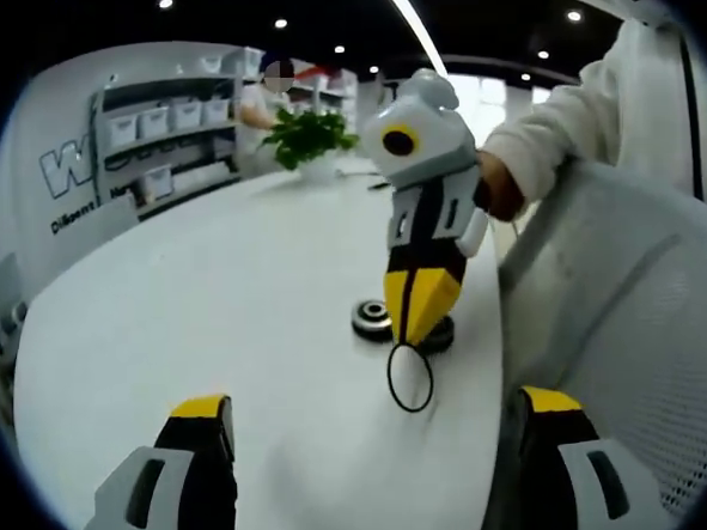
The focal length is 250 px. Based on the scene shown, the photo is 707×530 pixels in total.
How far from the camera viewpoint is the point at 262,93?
1300mm

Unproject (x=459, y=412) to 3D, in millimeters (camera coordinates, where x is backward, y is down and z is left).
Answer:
(-143, 101, -72)

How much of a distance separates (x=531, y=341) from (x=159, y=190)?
2.56 m

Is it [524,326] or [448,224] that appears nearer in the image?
[448,224]

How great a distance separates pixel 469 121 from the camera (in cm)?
373.5

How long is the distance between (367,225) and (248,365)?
1.126ft

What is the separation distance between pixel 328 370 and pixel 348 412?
0.137ft

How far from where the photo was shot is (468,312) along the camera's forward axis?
0.24 metres

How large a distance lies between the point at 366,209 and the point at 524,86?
16.582 feet

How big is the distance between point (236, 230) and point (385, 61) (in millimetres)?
5004

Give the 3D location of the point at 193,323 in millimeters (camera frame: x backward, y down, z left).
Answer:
(-241, 63, 182)

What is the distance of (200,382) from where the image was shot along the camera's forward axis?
17.2 cm

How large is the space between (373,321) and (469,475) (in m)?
0.14

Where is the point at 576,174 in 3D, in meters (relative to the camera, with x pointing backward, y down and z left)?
(-0.202, -0.115, -0.260)

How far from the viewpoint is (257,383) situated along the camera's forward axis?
6.92 inches

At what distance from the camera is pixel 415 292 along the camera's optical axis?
14.9cm

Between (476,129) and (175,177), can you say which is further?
(476,129)

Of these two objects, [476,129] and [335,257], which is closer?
[335,257]

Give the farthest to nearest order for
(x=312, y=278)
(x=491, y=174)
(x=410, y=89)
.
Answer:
(x=312, y=278)
(x=491, y=174)
(x=410, y=89)

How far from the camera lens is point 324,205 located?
24.65 inches

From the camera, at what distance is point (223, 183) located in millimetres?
2328

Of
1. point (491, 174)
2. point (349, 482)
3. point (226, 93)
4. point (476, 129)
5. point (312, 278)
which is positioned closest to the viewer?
point (349, 482)

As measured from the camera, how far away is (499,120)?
3515mm
